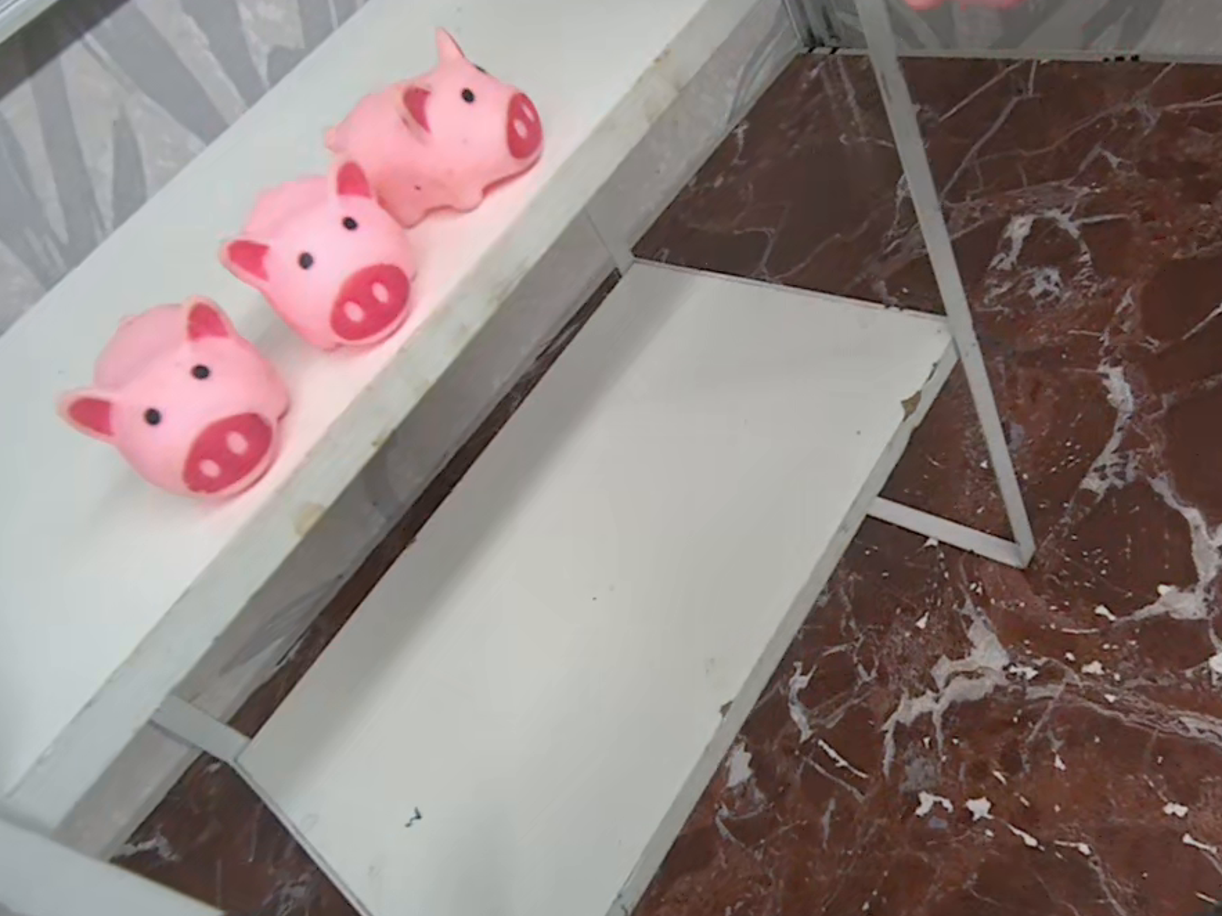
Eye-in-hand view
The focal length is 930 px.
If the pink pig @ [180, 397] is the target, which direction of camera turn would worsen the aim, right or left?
right
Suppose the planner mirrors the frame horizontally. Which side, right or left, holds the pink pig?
right
